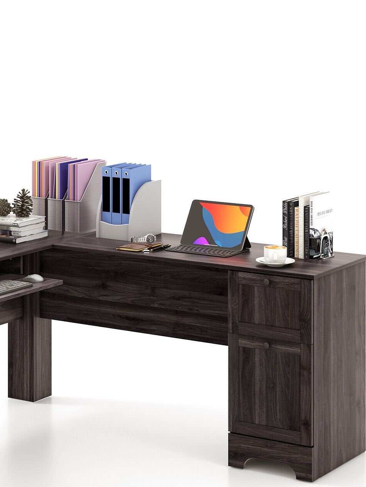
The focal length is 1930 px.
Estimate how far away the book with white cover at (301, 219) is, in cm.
855.3
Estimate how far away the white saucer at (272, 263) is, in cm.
836.2
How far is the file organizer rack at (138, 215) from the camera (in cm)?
958.8
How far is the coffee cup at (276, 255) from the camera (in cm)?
835.6
